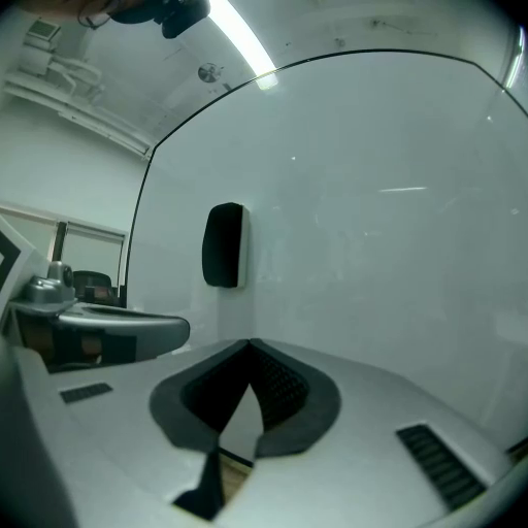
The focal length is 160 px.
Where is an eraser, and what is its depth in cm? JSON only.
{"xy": [225, 245], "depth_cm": 18.6}
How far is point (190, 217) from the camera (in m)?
0.274
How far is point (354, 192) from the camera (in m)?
0.145
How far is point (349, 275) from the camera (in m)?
0.138
